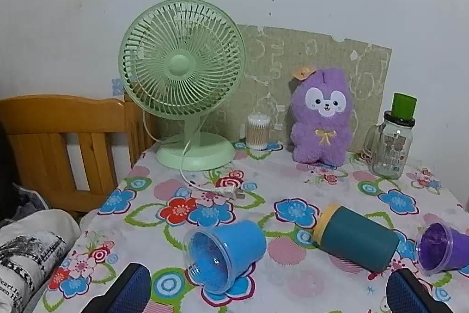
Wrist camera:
**With x increasing rightward, is the step dx from the image centre to the teal cup near <357, 239> positive?
[A] no [B] yes**
B

**Is the purple cup near <447, 248>'s center x pixel coordinate greater than the purple plush toy's?
[A] no [B] yes**
B

**Nudging the purple plush toy so it sits nearer the image's vertical centre line means moving it which way, left or right?
[A] right [B] left**
B

**Imagine wiping the image blank with a sideways stroke beginning at the left border. Does the green lid vanish ahead of the centre point?
[A] no [B] yes**
A

**Cropping steadily from the left border, which object starts losing pixels first: the purple cup near <447, 248> or the green desk fan?
[A] the green desk fan [B] the purple cup**
A

**With a barrier placed midway between the green desk fan and the green lid, which side of it in the image, right or left, would the arm reach to grab the green lid?
[A] right [B] left**
A

